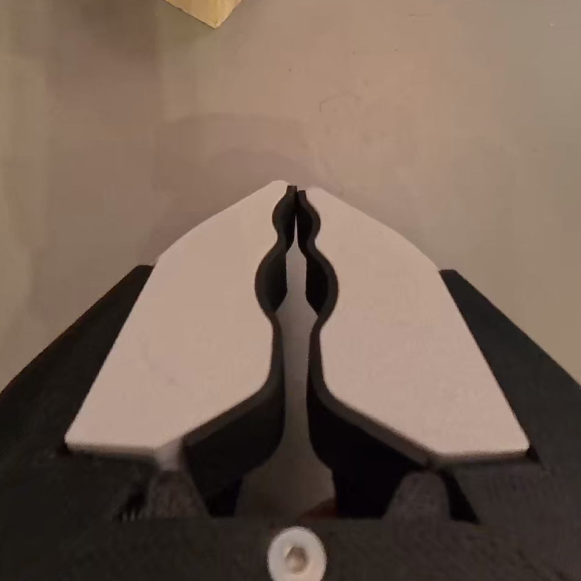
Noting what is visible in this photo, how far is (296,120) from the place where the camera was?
174 mm

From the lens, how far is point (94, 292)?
5.99 inches

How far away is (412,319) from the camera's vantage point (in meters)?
0.086

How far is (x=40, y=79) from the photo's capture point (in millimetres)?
160

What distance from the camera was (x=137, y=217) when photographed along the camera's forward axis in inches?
6.23

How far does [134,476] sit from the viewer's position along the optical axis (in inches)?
2.61

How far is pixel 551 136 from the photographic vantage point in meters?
0.193

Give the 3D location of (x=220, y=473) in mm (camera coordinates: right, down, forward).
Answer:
(-10, 25, 76)

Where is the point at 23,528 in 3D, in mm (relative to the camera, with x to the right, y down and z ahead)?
(-31, 26, 62)

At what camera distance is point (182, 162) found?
0.164m

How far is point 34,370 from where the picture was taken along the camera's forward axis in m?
0.078

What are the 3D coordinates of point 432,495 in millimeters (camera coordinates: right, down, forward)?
(17, 24, 64)
